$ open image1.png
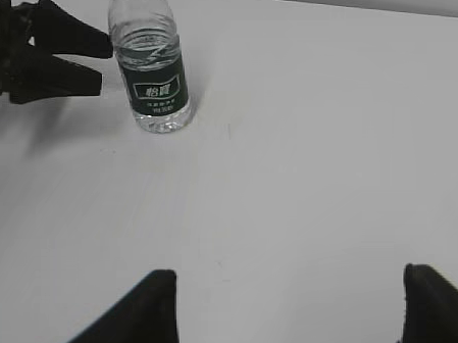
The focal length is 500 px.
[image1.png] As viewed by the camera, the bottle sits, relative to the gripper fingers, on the left.
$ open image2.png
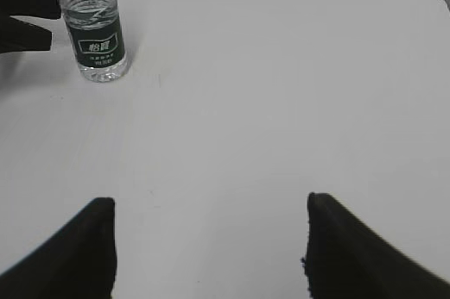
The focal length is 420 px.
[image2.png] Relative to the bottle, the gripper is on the right.
